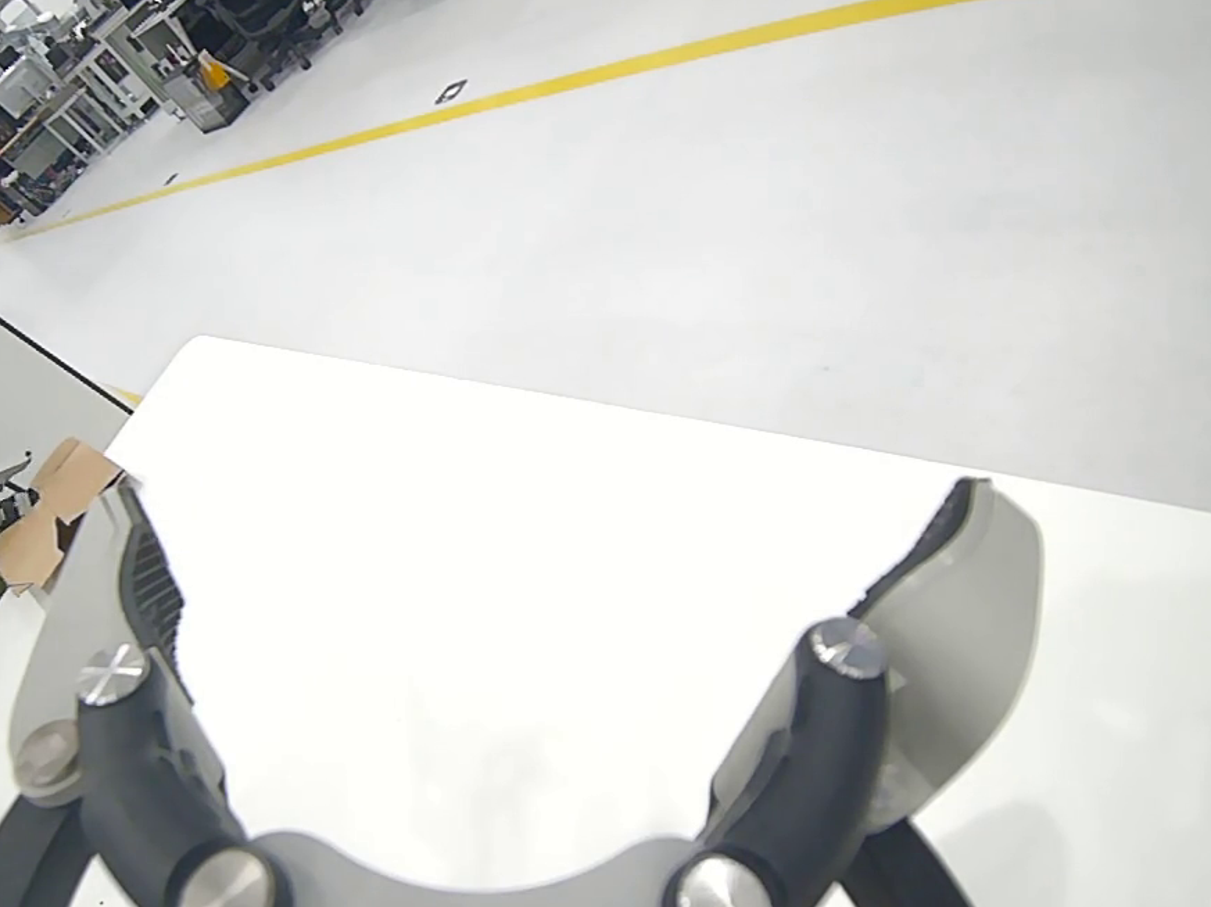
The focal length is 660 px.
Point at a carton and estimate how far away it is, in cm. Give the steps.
Location: (57, 480)
Edge pixels: (7, 582), (95, 449)
Apparent size = sqrt((95 - 7)**2 + (582 - 449)**2) = 159 px
Physical size ~ 15.9 cm
Depth = focal length * physical size / apparent size = 660 * 15.9 / 159 = 66.0 cm
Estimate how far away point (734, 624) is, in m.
0.282
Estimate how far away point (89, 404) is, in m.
1.565
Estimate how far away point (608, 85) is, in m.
1.913
